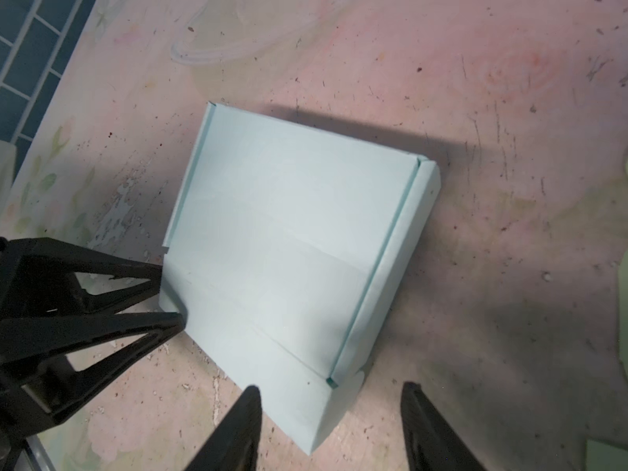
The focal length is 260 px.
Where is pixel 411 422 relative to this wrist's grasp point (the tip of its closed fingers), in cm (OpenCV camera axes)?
(2.6, 0.0, -1.4)

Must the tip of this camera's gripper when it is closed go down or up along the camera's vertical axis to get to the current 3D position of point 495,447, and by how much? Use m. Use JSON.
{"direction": "down", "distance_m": 0.039}

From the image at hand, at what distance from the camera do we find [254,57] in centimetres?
26.9

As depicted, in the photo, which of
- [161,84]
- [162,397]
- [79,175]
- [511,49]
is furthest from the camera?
[79,175]

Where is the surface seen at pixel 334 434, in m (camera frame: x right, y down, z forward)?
(0.012, 0.109, 0.150)

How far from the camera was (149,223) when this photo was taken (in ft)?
0.920

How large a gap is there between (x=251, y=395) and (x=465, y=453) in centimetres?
6.3

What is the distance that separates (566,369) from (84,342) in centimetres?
23.8

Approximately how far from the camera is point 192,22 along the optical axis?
0.339m

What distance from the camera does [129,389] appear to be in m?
0.236

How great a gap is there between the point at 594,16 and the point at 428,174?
0.141m

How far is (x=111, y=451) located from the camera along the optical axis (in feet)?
0.750

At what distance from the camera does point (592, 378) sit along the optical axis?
108mm

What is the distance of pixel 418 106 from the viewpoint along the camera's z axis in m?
0.178

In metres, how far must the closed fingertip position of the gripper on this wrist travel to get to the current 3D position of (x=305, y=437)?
0.050

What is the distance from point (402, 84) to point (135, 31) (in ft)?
1.380

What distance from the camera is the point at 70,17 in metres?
0.540

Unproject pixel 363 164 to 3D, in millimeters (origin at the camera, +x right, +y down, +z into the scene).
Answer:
(24, -31, 127)

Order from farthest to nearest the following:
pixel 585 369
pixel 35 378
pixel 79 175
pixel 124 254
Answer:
1. pixel 79 175
2. pixel 124 254
3. pixel 35 378
4. pixel 585 369

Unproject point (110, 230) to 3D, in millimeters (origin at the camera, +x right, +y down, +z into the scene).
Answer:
(-228, -5, 311)

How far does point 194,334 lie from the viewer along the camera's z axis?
177mm

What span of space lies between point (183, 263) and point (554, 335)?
8.45 inches

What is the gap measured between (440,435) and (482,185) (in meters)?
0.128

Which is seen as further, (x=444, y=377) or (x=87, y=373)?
(x=87, y=373)

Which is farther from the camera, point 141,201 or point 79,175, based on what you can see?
point 79,175

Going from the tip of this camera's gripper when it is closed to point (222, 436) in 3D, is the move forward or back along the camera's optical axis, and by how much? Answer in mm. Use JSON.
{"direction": "back", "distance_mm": 22}

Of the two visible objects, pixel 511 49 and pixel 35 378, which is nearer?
pixel 35 378
